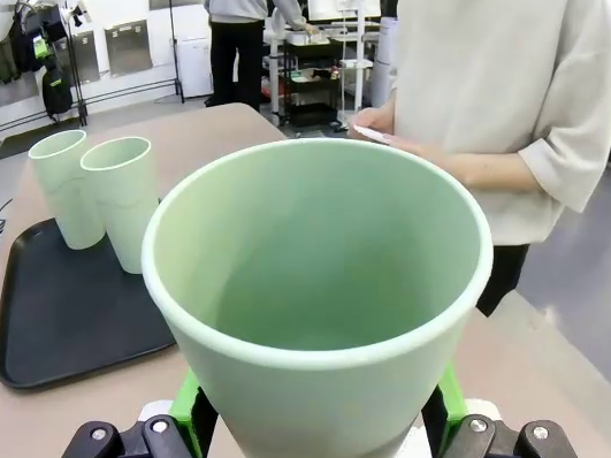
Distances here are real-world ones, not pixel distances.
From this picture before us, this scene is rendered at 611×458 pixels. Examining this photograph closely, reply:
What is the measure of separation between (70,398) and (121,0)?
401.1 centimetres

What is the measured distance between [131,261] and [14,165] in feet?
11.002

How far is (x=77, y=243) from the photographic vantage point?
54.7 cm

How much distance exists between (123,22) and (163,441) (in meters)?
4.231

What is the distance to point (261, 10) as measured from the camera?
2.249 m

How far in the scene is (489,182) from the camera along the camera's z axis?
568 mm

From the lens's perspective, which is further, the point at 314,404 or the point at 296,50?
the point at 296,50

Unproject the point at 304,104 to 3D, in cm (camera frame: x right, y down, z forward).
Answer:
(-1.0, -99.1, 320.5)

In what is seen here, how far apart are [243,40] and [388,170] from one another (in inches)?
100.17

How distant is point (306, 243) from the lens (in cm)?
13.6

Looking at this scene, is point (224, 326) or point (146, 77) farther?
point (146, 77)

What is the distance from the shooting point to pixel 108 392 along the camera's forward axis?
14.32 inches

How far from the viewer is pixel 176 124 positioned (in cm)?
95.2

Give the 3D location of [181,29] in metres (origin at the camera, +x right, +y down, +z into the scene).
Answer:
(-1.224, -1.979, 3.667)

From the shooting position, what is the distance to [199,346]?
0.071 meters

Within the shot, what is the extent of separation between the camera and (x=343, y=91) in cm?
305.4

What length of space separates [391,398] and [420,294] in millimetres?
49

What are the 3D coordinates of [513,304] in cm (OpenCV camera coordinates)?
(90.4, 32.0, 162.9)

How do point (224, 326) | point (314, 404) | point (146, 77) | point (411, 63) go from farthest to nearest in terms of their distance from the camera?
1. point (146, 77)
2. point (411, 63)
3. point (224, 326)
4. point (314, 404)

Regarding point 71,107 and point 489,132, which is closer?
point 489,132

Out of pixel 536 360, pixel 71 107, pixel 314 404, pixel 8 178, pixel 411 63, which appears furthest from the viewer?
pixel 71 107

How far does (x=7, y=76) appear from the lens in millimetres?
2924

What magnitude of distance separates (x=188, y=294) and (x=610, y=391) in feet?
5.709
